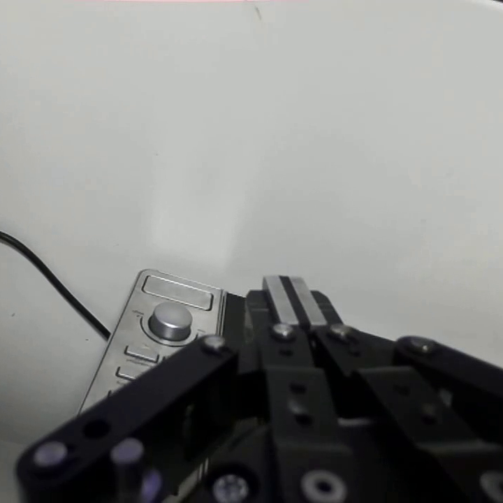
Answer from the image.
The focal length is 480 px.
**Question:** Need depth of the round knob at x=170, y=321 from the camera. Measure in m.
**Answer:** 0.35

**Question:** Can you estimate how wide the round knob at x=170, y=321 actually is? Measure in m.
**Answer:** 0.03

